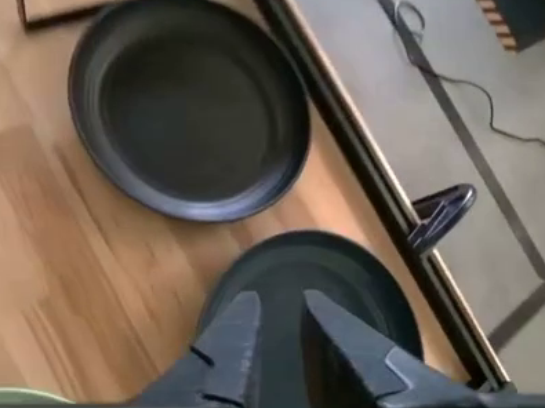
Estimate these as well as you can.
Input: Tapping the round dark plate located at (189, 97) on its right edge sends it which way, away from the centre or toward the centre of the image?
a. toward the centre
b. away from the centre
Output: b
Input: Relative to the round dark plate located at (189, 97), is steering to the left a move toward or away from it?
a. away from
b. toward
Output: b
